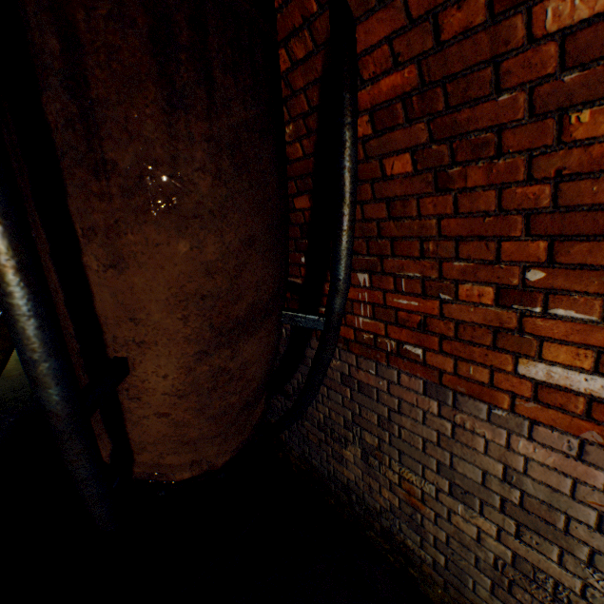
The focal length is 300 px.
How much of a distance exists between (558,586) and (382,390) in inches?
42.4

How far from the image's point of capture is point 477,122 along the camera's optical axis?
102 centimetres

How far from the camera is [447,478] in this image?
1.65 m

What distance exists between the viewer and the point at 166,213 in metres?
0.91

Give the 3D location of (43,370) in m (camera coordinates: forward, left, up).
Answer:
(0.74, 0.63, -0.17)

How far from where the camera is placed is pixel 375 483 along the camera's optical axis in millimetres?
2131

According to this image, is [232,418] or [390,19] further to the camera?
[232,418]

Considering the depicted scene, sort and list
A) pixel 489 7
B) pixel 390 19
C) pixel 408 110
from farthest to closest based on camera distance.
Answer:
pixel 408 110, pixel 390 19, pixel 489 7

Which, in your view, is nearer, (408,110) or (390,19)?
(390,19)

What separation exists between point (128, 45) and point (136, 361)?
945mm

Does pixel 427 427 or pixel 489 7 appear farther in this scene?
pixel 427 427

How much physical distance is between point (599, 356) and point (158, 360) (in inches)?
60.0

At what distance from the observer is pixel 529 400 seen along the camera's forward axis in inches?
48.5

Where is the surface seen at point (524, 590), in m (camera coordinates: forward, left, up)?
(1.45, -1.06, -1.38)

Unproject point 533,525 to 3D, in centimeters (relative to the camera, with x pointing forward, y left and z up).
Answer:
(135, -102, -99)

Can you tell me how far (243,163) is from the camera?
1004 mm

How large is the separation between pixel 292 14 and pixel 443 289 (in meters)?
1.28

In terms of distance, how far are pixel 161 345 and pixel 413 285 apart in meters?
1.15

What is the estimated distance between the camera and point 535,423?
4.05 feet

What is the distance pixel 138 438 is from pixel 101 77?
1.35m

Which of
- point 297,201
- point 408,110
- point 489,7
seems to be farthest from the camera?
point 297,201

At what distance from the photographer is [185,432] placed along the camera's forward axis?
138 cm

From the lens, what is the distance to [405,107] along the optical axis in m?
1.16
